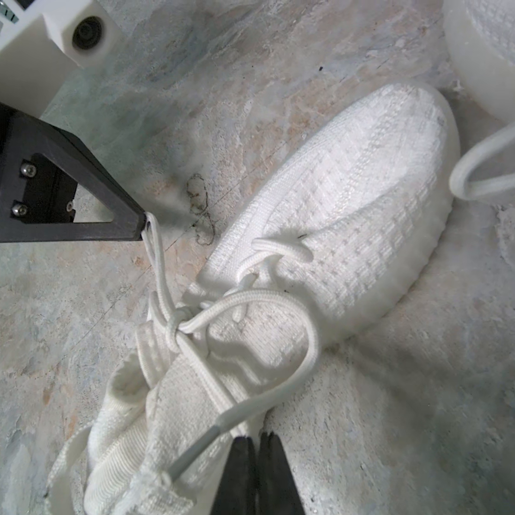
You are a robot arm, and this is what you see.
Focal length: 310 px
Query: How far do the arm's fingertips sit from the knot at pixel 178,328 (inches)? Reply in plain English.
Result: The knot at pixel 178,328 is 2.2 inches away.
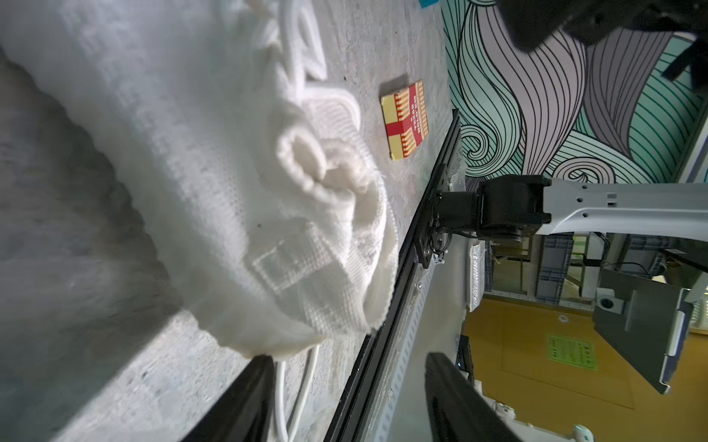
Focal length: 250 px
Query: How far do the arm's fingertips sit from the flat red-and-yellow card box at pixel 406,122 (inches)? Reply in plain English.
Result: The flat red-and-yellow card box is 9.9 inches away.
